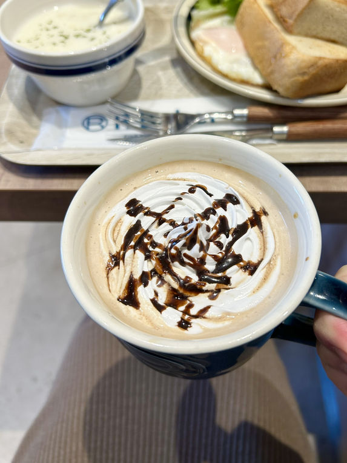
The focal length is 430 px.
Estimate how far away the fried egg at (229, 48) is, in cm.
34.4
